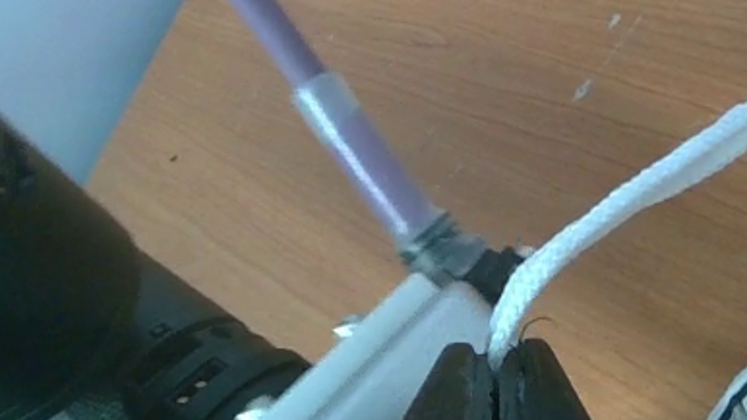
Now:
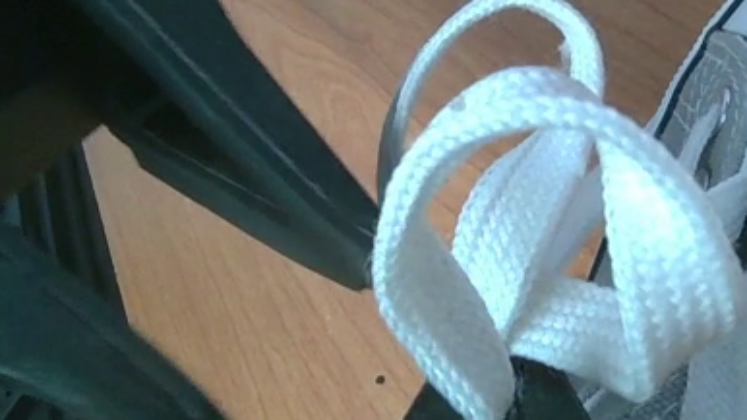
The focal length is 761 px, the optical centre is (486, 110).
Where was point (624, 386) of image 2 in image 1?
out of view
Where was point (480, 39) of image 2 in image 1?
hidden
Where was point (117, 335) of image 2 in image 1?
out of view
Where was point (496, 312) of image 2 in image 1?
out of view
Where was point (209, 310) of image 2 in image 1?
out of view
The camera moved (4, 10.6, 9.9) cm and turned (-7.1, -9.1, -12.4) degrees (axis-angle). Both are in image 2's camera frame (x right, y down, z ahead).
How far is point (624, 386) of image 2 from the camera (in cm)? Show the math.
Same point in image 1: out of view, so can't triangulate
Depth ≈ 9.2 cm
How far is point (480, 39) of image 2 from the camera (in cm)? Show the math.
Same point in image 1: hidden, so can't triangulate
Depth ≈ 24.6 cm
